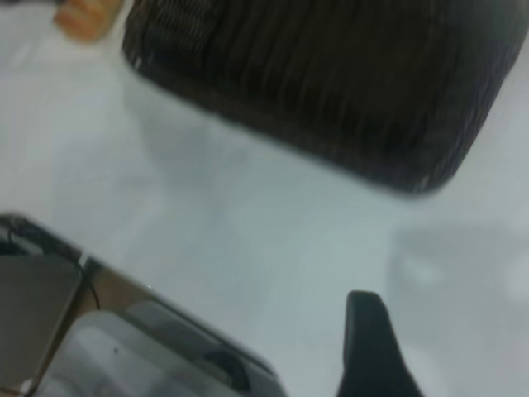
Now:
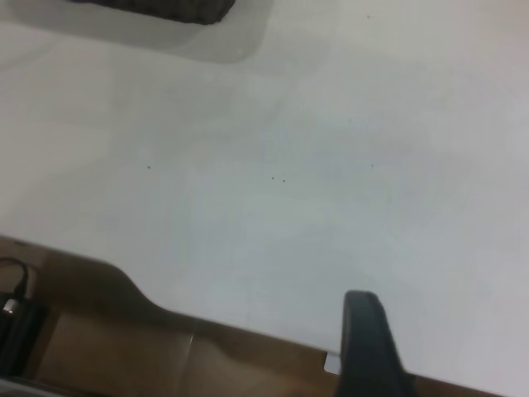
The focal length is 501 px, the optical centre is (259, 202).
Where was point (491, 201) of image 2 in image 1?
out of view
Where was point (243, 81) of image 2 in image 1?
[417, 224]
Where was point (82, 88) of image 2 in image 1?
[265, 200]
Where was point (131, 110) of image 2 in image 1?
[304, 231]
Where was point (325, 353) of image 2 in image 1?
out of view
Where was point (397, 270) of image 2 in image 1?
out of view
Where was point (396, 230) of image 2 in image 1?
out of view
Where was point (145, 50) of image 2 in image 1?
[328, 170]
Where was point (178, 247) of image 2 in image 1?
[322, 375]
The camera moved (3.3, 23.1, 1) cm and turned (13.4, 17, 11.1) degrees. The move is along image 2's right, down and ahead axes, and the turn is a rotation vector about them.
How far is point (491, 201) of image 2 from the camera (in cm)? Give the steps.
In image 1: out of view, so can't triangulate
Depth ≈ 43.6 cm
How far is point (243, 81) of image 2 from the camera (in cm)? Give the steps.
In image 1: (417, 224)
Lens distortion: small
Corrected for the turn = (417, 224) rotated by (-13.4, -17, -11.1) degrees = (279, 324)
Parallax in y = 324 - 81 = 243 px
Pixels from centre = 324 - 202 = 122 px
Depth = (focal length × move down - pixels from centre × move ahead) / parallax = (501 × 23.1 - 122 × 1) / 243 = (11573.1 - 122) / 243 = 11451.1 / 243 = 47.1 cm
